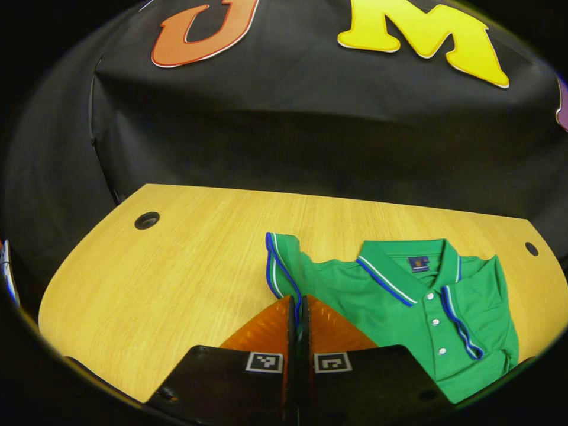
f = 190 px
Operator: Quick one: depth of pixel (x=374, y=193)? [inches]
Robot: 13.8 inches
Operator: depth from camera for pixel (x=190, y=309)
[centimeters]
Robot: 16.6 centimeters
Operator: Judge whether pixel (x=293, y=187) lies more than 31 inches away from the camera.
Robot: No
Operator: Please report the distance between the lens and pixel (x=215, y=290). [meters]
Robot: 0.191 meters
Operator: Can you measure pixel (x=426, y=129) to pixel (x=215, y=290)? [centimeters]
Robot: 42.2 centimeters
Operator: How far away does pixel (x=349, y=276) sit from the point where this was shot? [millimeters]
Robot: 202 millimeters
